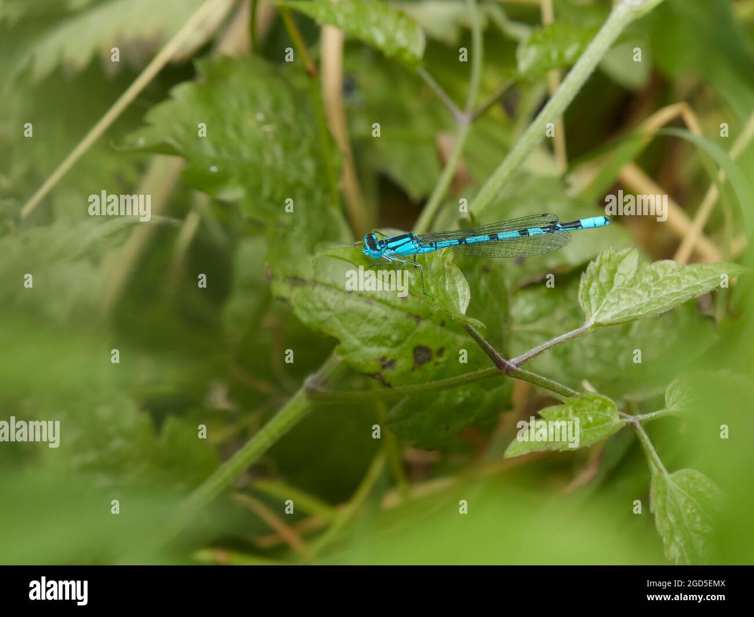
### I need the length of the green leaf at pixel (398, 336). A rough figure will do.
35 mm

